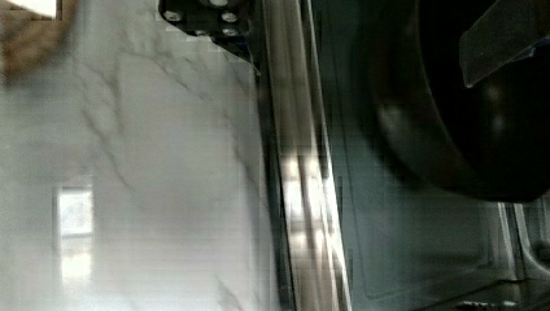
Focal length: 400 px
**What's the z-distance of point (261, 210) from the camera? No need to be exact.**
26 centimeters

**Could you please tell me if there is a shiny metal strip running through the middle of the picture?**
Yes, there is.

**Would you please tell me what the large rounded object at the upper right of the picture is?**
A dark pot or bowl.

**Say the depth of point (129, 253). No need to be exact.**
21 centimeters

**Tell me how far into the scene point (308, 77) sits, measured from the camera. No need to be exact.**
23 centimeters

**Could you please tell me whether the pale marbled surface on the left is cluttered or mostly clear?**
The pale marbled surface is mostly clear.

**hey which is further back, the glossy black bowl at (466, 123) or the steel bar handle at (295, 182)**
the glossy black bowl

